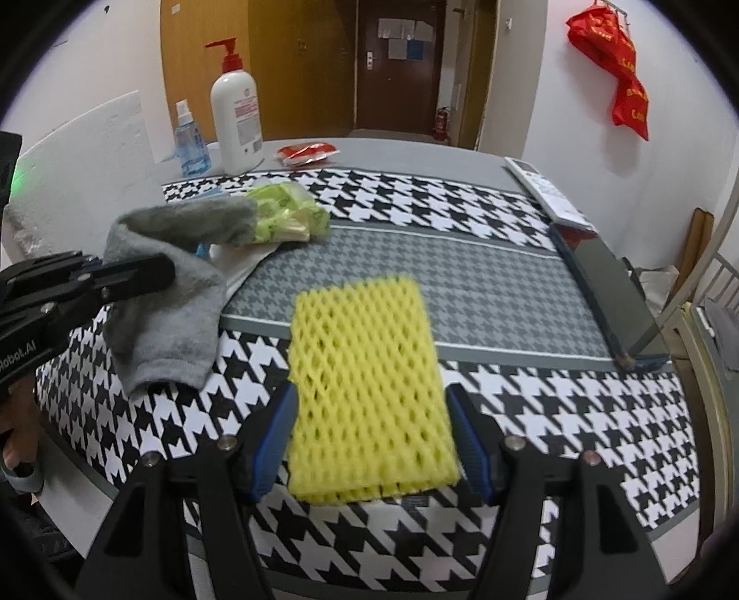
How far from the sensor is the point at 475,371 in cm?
14.1

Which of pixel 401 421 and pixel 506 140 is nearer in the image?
pixel 401 421

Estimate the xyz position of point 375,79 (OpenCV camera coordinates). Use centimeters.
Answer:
(6.8, -292.0, 262.5)

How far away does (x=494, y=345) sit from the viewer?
0.499 ft

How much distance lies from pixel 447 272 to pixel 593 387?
5.06 inches

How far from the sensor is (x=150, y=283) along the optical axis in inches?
4.17

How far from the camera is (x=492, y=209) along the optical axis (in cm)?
26.1

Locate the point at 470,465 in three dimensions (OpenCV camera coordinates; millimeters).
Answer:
(32, 49, 78)

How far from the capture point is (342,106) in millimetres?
2464

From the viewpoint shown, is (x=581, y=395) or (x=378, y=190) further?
(x=378, y=190)

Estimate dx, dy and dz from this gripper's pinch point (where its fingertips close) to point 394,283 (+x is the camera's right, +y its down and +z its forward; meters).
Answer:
(0.012, -0.053, 0.026)

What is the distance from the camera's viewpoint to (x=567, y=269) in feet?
0.661

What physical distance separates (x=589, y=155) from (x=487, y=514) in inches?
57.19

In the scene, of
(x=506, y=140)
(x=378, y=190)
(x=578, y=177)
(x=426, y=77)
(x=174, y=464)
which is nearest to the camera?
(x=174, y=464)

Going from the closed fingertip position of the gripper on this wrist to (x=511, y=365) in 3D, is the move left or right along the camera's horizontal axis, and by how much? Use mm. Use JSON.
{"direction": "right", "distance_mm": 78}

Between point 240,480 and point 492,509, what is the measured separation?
10.3cm

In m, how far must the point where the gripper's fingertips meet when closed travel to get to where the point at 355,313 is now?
0.040

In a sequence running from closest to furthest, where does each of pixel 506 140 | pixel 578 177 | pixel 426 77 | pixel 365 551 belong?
1. pixel 365 551
2. pixel 578 177
3. pixel 506 140
4. pixel 426 77

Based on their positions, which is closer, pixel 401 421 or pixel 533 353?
pixel 401 421

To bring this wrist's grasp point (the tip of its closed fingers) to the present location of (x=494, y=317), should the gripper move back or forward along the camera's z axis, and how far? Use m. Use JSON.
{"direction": "forward", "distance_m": 0.037}

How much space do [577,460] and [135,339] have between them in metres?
0.202

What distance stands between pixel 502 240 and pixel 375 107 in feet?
12.291

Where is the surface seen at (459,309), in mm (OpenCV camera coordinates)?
(55, -3, 170)

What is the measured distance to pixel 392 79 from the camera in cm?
259.5

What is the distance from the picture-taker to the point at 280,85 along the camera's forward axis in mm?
1178

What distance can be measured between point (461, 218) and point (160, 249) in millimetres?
238

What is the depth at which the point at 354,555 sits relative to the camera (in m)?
0.083
